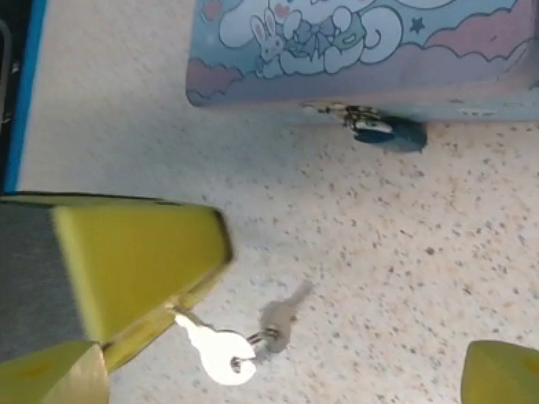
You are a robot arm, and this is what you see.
If the two vertical halves of the frame changed places, would the padlock at pixel (391, 129) be found to the left of the centre line? Answer: yes
Someone facing the camera is told to glance toward the padlock at pixel (391, 129). With 12 o'clock straight ahead, should they glance nearer 9 o'clock or 3 o'clock? Answer: 9 o'clock
When painting this scene from back to front, would the key at pixel (222, 355) be painted after the padlock at pixel (391, 129)? Answer: yes
Viewed upside down, would the key at pixel (222, 355) look higher in the photo than the padlock at pixel (391, 129)? Answer: yes
If a fog effect that thickens with distance were added to this image, which of the padlock at pixel (391, 129) or the key at pixel (222, 355) would look more washed out? Answer: the padlock
Suppose the image is rotated 180 degrees. Which of the key at pixel (222, 355) or the padlock at pixel (391, 129) would end up nearer the bottom edge? Answer: the padlock
